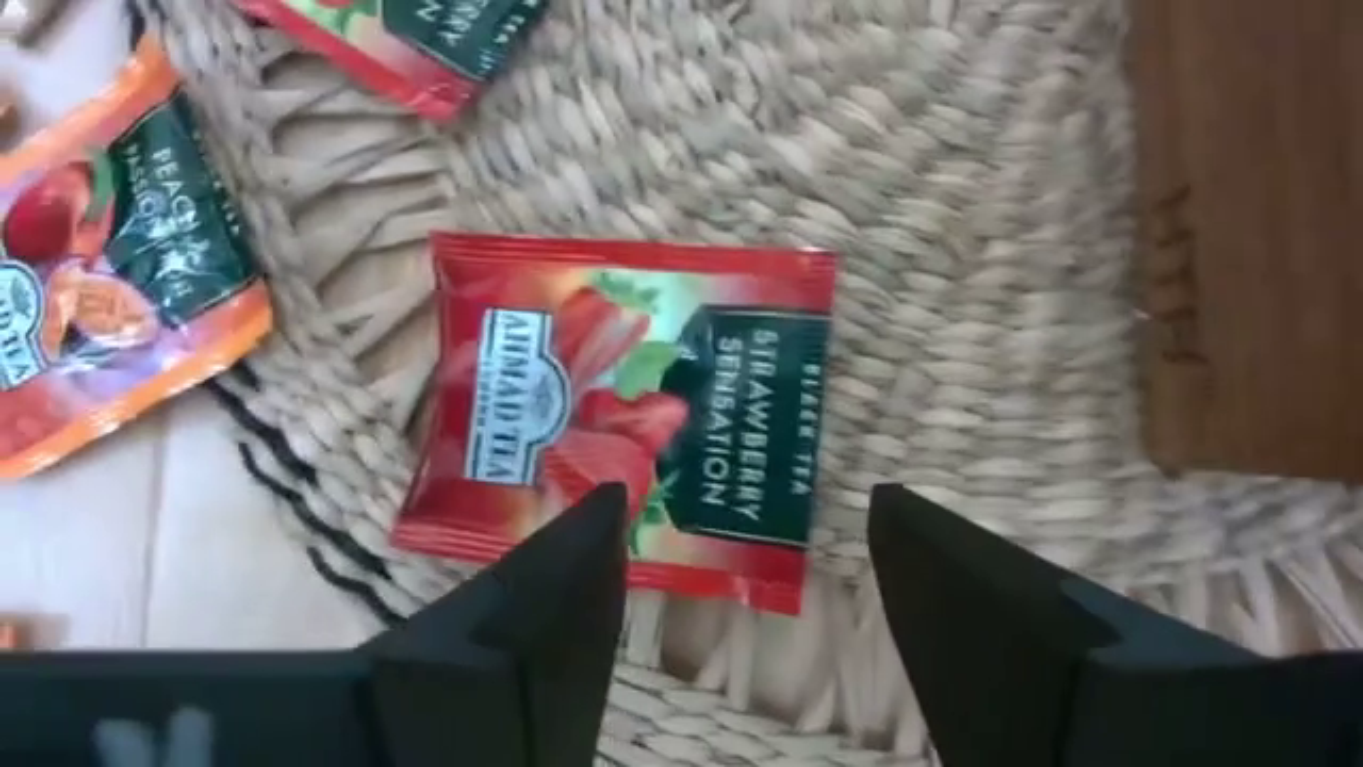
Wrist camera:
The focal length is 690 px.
(1) To touch the orange tea sachet near column 135, row 301 and then the red tea sachet near column 635, row 350, should the gripper travel to the right or left?
Solution: Right
(2) If a line-scan sensor read this frame column by column starting from the right edge, which would it capture first, the orange tea sachet near column 135, row 301 or the red tea sachet near column 635, row 350?
Solution: The red tea sachet
(3) To slide the green label near column 177, row 252 away from the centre of the photo, which side of it should I push, left or right?
Solution: Right
